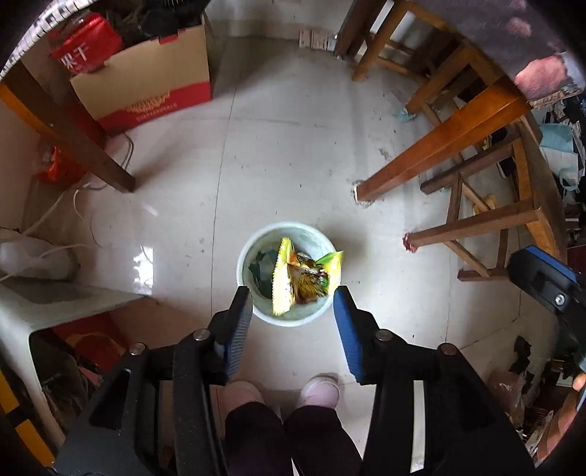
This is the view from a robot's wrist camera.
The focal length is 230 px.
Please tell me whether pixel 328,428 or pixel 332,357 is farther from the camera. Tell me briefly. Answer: As for pixel 328,428 and pixel 332,357, the farther away is pixel 332,357.
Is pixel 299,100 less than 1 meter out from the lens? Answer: yes
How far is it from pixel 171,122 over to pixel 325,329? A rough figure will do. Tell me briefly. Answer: The distance separating pixel 171,122 and pixel 325,329 is roughly 0.66 meters.
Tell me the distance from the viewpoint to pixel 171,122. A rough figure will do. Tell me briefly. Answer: Along the camera's viewing axis, pixel 171,122 is 0.49 meters out.
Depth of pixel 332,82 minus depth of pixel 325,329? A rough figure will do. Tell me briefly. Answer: In this image, pixel 332,82 is behind pixel 325,329 by roughly 0.12 meters.
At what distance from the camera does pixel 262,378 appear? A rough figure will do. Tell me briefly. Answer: The distance from the camera to pixel 262,378 is 0.45 meters.
